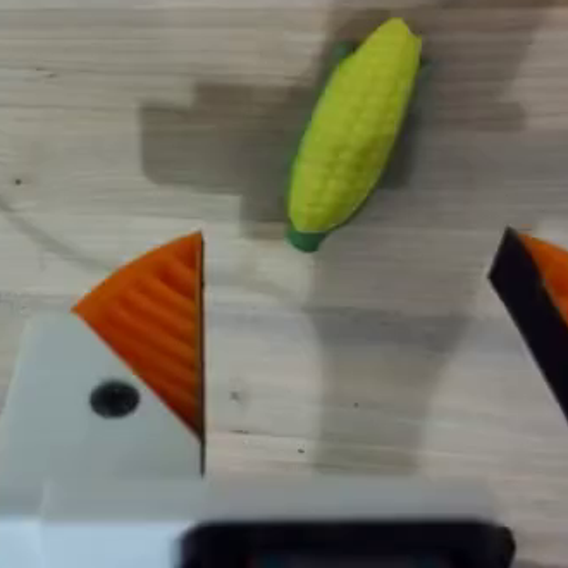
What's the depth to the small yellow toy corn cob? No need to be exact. roughly 21 centimeters
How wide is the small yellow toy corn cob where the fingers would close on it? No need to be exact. roughly 3 centimeters
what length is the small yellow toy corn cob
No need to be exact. roughly 9 centimeters
